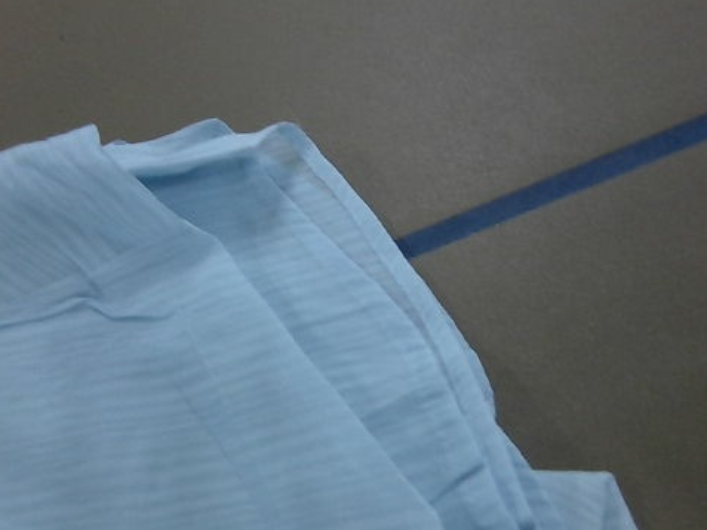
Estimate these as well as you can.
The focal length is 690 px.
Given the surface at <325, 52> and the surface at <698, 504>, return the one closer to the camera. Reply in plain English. Comparing how far the surface at <325, 52> and the surface at <698, 504> are from the camera, the nearer is the surface at <698, 504>.
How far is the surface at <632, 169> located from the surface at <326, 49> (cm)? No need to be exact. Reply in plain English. The vector from the surface at <632, 169> to the surface at <326, 49> has a length of 14 centimeters.
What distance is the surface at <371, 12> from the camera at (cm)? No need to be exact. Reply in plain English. Relative to the camera, the surface at <371, 12> sits at a depth of 31 centimeters.
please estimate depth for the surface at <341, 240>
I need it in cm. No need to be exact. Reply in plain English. The surface at <341, 240> has a depth from the camera of 25 centimeters.
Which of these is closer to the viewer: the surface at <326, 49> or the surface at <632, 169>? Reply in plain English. Of the surface at <326, 49> and the surface at <632, 169>, the lower depth value goes to the surface at <632, 169>.
